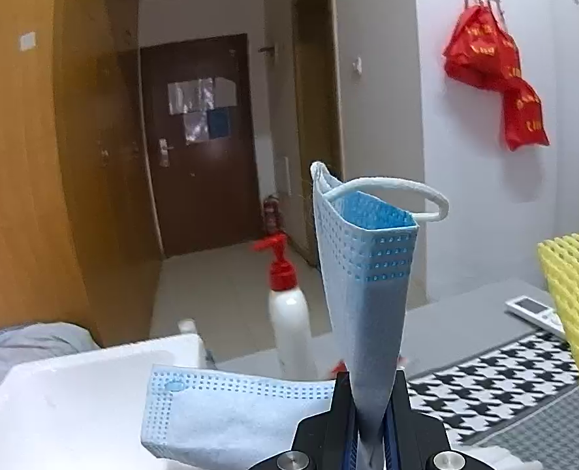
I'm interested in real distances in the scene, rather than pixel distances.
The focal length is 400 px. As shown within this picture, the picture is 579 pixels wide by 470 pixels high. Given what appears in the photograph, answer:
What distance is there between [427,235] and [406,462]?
4.821ft

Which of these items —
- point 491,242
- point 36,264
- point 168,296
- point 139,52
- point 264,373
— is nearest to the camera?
point 264,373

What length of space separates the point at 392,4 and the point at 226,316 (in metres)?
1.937

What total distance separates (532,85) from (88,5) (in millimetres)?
2034

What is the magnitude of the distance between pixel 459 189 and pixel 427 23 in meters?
0.654

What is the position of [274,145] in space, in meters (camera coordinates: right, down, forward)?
(-0.158, -0.842, 3.730)

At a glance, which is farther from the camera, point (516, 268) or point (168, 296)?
point (168, 296)

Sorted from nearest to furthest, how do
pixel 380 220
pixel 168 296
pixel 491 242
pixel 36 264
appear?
pixel 380 220 < pixel 36 264 < pixel 491 242 < pixel 168 296

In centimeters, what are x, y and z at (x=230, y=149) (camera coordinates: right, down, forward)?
(-57.9, -82.2, 378.8)

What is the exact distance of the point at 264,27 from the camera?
358.1 centimetres

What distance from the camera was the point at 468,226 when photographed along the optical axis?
1482 millimetres

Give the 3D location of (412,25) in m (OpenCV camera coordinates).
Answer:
(0.412, -0.788, 1.297)

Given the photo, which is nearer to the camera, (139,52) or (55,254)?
(55,254)

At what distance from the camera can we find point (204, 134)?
12.139ft

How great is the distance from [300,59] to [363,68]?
105.9 cm

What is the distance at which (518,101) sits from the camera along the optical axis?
4.343 feet

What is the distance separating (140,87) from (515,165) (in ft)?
10.735

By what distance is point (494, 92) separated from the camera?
137.9 centimetres

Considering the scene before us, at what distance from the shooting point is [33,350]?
3.628 ft

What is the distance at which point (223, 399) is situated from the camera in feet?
0.429

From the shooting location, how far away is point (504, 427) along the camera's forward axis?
0.332 meters

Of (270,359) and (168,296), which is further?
(168,296)

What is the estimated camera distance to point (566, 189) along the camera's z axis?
158.5cm
